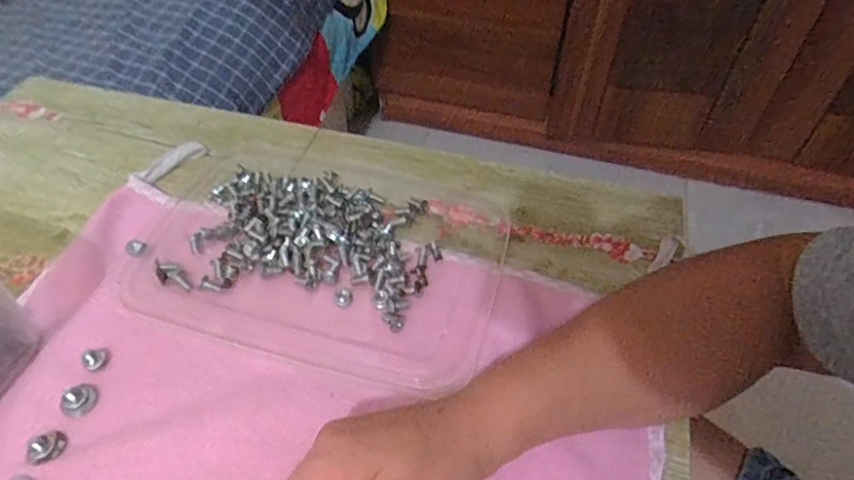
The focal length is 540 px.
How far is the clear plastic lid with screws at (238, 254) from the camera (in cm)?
35.9
